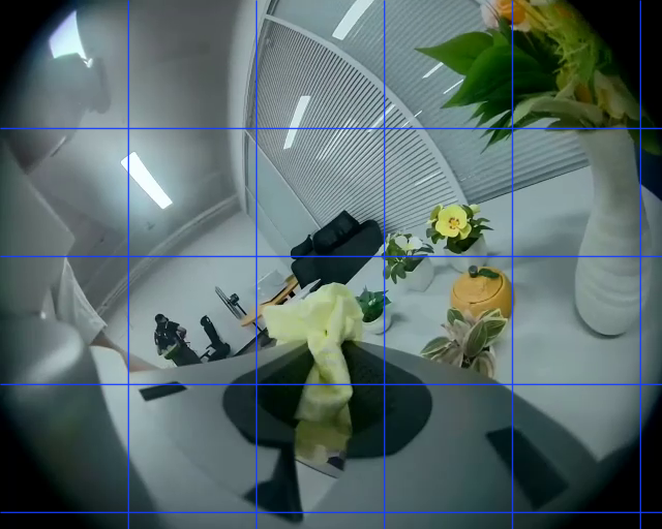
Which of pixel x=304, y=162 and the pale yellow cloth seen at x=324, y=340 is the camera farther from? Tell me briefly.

Pixel x=304, y=162 is deeper.

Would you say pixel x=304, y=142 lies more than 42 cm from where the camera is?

yes

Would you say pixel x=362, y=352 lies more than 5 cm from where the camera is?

yes

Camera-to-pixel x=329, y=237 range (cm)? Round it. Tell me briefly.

Close to 106 cm.

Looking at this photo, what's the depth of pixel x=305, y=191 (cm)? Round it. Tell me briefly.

Around 128 cm.

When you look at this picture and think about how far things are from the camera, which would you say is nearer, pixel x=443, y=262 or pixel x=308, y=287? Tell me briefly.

Pixel x=443, y=262 is closer.

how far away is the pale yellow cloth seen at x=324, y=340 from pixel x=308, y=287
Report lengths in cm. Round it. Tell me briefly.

That's roughly 128 cm.

